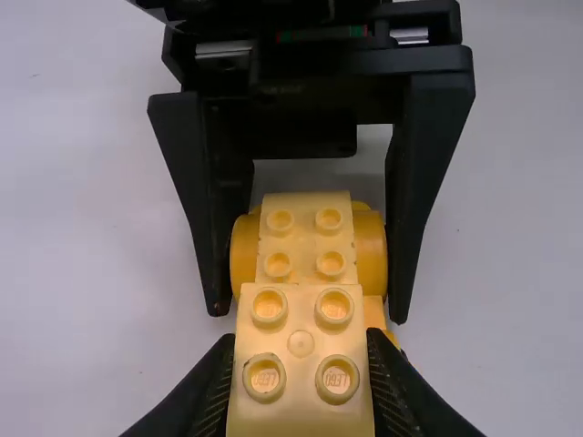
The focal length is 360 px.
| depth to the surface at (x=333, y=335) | 8.8 cm. |
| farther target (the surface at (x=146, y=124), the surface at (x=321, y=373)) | The surface at (x=146, y=124). |
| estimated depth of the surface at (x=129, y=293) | 15.3 cm. |
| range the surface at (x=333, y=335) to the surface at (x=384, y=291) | 4.2 cm. |
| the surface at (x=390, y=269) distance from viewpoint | 12.1 cm. |
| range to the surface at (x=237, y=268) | 12.5 cm. |
